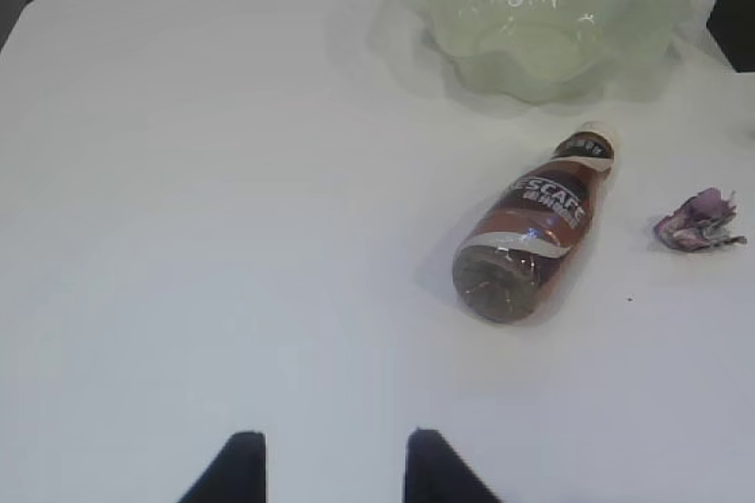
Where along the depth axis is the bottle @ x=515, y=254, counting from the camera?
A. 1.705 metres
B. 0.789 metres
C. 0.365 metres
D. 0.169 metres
C.
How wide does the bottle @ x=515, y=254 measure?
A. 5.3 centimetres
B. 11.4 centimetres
A.
